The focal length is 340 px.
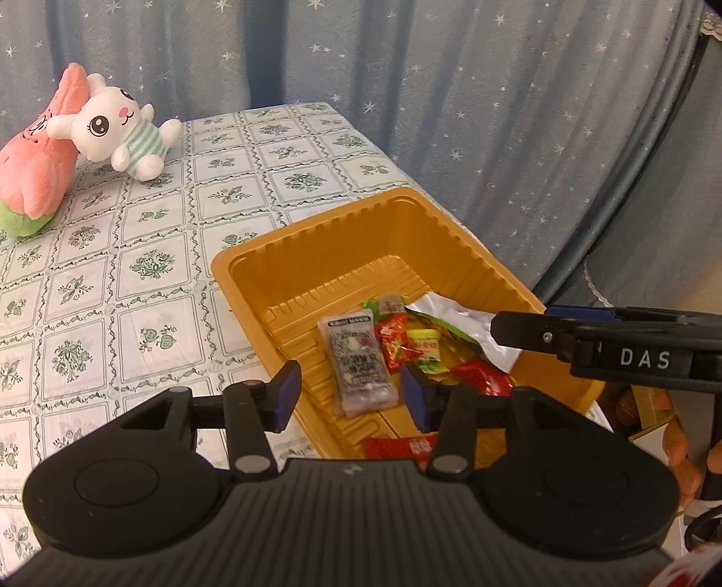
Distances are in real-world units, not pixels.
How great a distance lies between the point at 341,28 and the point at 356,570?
2.417ft

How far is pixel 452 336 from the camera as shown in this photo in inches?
11.13

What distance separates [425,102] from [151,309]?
71.1 centimetres

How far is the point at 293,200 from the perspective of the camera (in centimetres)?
39.6

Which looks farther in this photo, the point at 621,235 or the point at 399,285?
the point at 621,235

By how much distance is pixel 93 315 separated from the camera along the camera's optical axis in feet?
0.865

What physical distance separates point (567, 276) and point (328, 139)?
1.076m

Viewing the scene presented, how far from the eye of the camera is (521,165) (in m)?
0.924

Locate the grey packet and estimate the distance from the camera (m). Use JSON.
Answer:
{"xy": [359, 361], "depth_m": 0.254}

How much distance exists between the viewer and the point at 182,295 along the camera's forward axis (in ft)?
0.967

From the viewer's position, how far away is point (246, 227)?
0.357m

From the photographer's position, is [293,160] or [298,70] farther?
[298,70]

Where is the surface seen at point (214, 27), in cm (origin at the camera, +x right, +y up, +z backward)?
(-24.0, 45.0, -42.2)

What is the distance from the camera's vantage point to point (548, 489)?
4.7cm

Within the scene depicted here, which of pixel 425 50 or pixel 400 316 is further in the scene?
pixel 425 50

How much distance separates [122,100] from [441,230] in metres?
0.443

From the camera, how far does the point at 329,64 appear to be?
0.588m

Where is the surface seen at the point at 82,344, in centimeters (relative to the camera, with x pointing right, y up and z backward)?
(-25.9, -5.7, -24.4)
